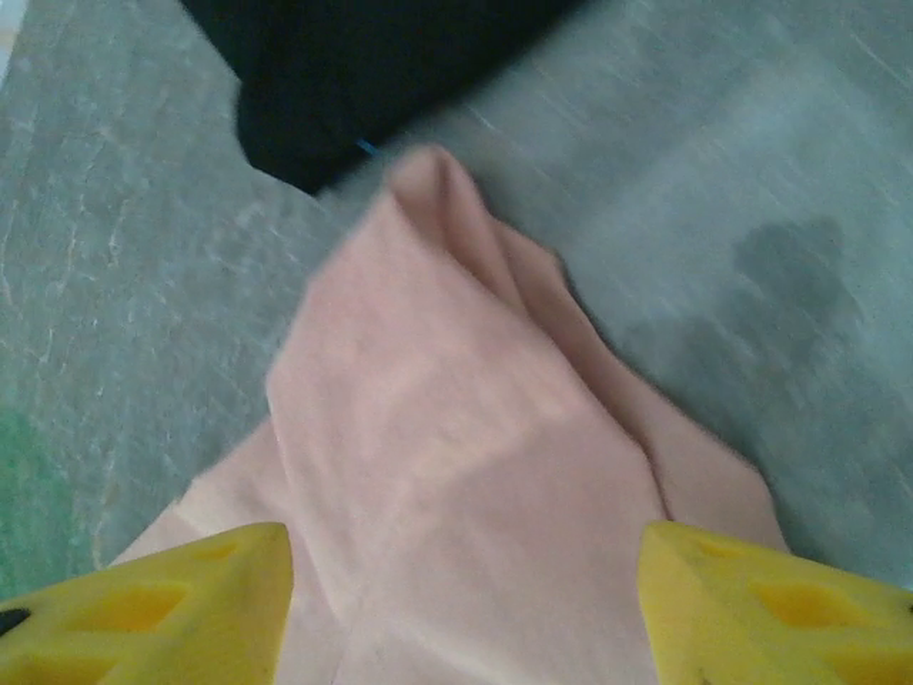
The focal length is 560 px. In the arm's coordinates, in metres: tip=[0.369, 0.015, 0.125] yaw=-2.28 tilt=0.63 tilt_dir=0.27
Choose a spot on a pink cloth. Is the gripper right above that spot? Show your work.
Pink cloth: pixel (464, 463)
Where the gripper would land: (628, 412)
Gap right in the picture ≈ -0.051 m
Gap up in the picture ≈ -0.020 m
Picture right, in the arm's axes = (cos(yaw), sin(yaw)) = (cos(-2.28), sin(-2.28)) = (-0.651, -0.759)
Picture up, in the arm's axes = (-sin(yaw), cos(yaw)) = (0.759, -0.651)
Move = gap right × picture right + gap up × picture up = -0.051 × (-0.651, -0.759) + (-0.020) × (0.759, -0.651) = (0.018, 0.052) m
Target = tip + move = (0.369, 0.015) + (0.018, 0.052) = (0.387, 0.067) m
Length of the move = √(0.018² + 0.052²) = 0.055 m
Lined up (within 0.02 m)? 0.055 ≥ 0.02, so no
